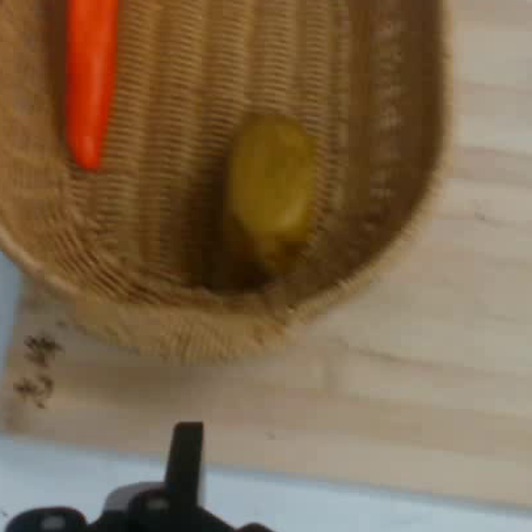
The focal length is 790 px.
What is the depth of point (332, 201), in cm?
45.4
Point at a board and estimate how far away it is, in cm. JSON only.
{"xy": [480, 383], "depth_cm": 43.5}
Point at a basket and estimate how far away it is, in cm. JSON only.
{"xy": [180, 324], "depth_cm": 35.4}
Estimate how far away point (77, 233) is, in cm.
43.6
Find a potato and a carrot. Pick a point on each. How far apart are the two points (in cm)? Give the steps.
Potato: at (270, 185), depth ≈ 41.4 cm
Carrot: at (92, 68), depth ≈ 44.1 cm
Difference across the image ≈ 11.9 cm
Depth difference = 44.1 - 41.4 = 2.7 cm
Total distance = √(difference across the image² + depth difference²) = √(11.9² + 2.7²) = 12.2 cm
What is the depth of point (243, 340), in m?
0.357
